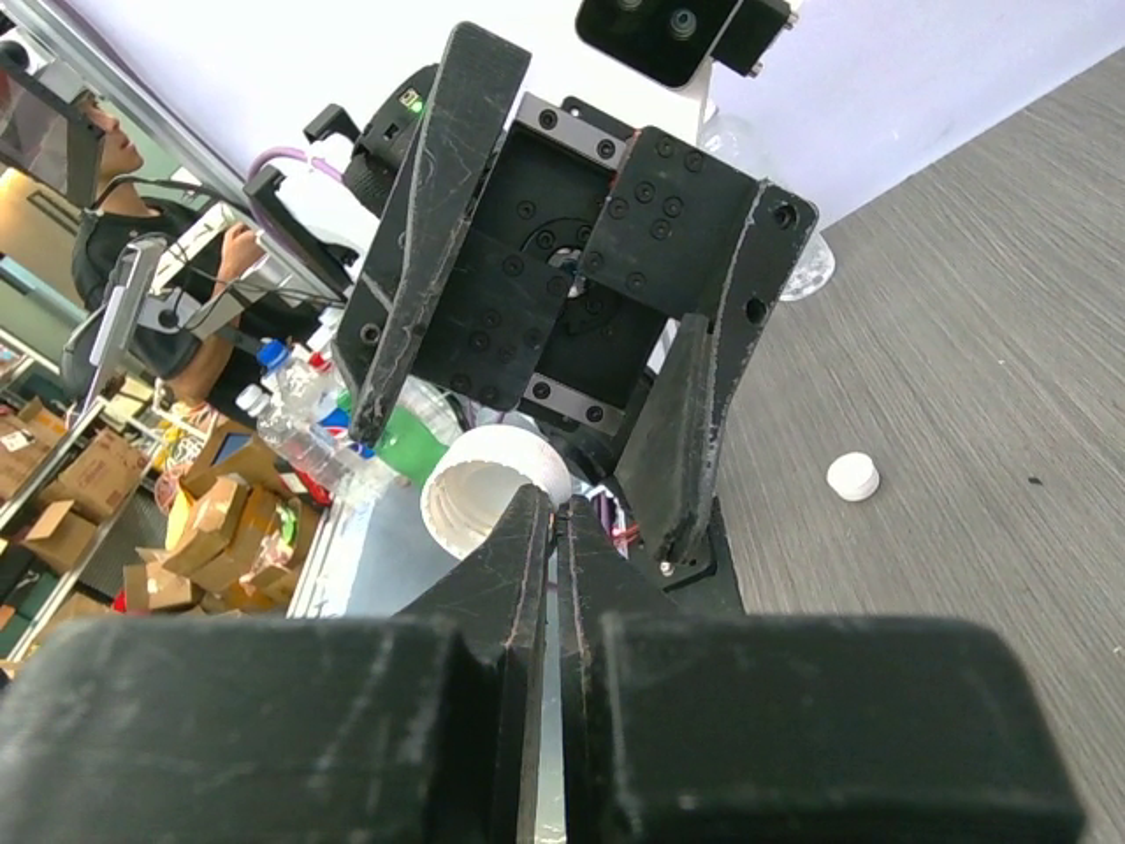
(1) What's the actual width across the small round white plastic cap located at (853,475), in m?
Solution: About 0.030 metres.
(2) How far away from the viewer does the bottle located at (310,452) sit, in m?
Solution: About 0.858 metres.
